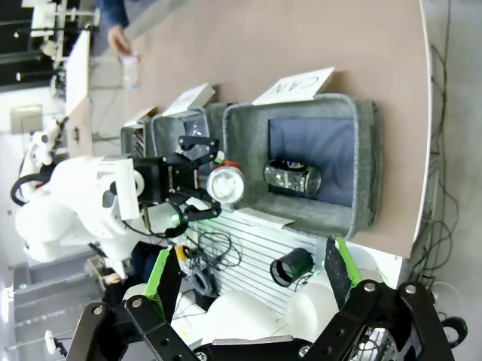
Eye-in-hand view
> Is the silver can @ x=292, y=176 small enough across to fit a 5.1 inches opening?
Yes.
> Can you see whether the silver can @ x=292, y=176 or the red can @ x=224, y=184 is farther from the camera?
The silver can, I'd say.
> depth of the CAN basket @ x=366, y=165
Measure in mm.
The camera is 367 millimeters from the CAN basket @ x=366, y=165.
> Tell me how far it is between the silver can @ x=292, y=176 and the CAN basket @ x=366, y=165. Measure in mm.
I'd say 167 millimeters.
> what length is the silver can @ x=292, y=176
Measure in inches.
around 4.7 inches
